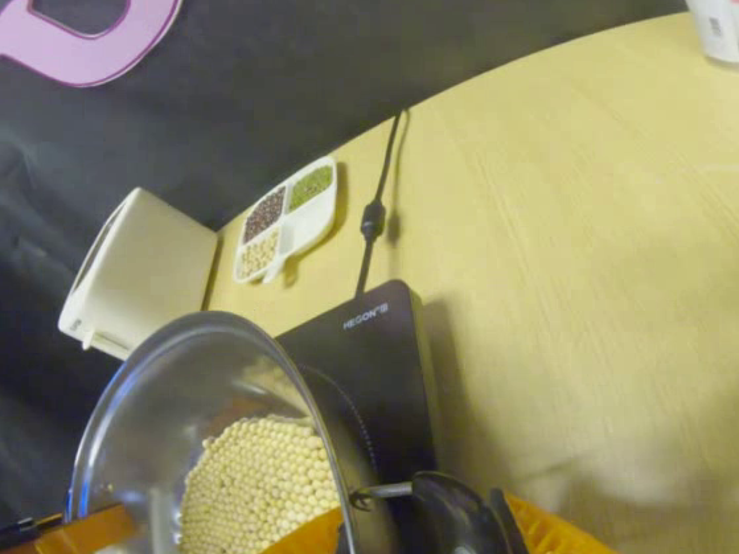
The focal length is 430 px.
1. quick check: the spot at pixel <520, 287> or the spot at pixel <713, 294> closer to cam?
spot at pixel <713, 294>
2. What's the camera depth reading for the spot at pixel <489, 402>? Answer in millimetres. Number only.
225
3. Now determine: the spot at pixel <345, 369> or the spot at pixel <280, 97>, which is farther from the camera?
spot at pixel <280, 97>
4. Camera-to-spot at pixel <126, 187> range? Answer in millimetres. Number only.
582
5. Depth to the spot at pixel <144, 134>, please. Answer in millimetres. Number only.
513
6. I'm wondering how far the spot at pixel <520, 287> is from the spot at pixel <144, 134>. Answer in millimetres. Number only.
547
